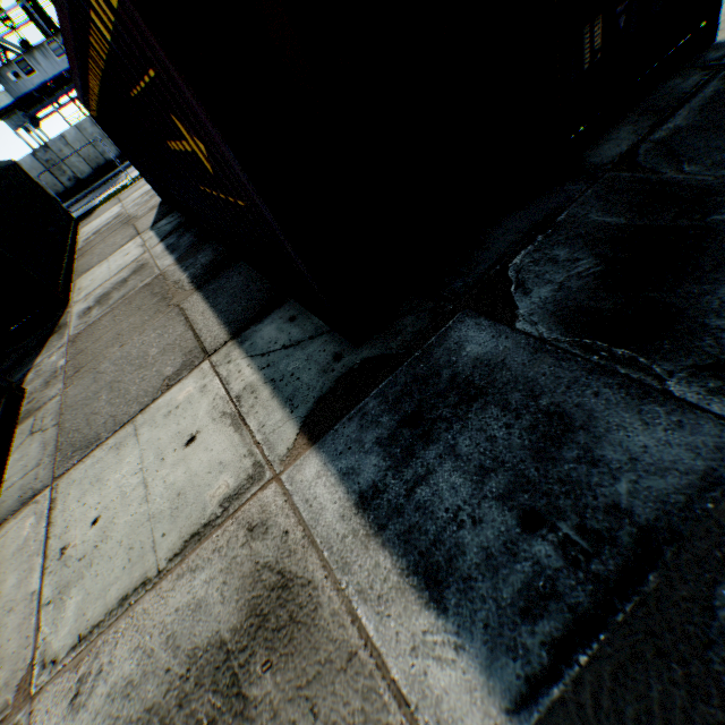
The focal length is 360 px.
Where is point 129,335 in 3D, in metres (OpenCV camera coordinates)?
(-3.61, -0.41, 5.62)

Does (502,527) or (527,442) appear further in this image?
(527,442)

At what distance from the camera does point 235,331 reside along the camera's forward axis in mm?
4340

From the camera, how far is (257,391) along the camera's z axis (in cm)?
343

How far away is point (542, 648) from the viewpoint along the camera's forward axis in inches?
60.2

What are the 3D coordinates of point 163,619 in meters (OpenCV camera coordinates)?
(-1.28, 1.65, 2.34)

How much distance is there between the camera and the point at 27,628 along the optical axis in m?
2.76

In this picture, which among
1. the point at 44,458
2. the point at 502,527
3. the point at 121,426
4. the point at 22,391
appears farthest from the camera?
the point at 22,391

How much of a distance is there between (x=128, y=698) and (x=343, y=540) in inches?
60.4

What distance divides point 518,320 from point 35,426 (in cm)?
618

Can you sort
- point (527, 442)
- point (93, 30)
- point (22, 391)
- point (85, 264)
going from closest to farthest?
1. point (527, 442)
2. point (93, 30)
3. point (22, 391)
4. point (85, 264)

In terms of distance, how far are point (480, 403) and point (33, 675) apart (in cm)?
355

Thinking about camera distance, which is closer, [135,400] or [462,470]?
[462,470]

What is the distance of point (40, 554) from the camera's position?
10.6ft

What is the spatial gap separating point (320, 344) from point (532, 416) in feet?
6.57

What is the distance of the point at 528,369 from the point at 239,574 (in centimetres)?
229

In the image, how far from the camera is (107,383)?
4.89m

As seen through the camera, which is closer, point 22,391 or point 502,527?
point 502,527

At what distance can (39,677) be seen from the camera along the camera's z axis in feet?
8.02

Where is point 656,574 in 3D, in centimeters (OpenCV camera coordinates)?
(124, 90, 153)

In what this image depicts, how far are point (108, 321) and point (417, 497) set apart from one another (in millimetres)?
6696

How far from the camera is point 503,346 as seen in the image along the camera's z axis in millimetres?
2594

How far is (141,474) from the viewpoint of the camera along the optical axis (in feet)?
11.1
